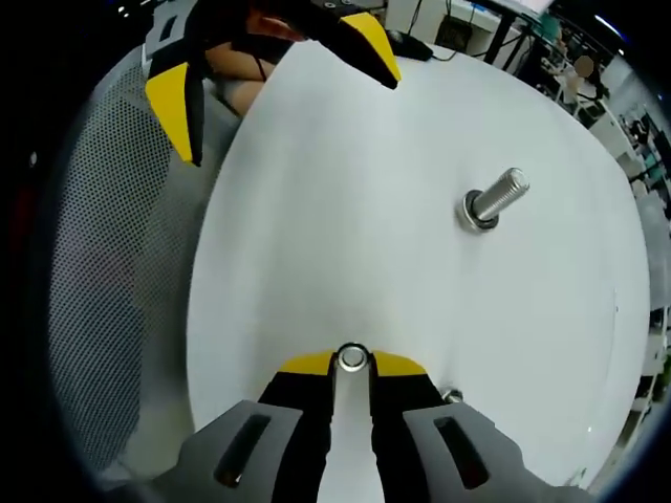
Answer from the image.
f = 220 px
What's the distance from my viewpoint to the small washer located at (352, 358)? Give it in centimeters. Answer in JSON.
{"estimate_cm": 12.4}
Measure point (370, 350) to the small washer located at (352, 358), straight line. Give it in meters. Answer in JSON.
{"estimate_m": 0.020}
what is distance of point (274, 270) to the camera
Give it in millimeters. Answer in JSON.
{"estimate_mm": 153}
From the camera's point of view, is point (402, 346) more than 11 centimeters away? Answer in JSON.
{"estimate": true}
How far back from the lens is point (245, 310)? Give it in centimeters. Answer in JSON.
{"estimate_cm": 14.6}
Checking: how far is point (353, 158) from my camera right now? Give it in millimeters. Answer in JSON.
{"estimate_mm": 174}
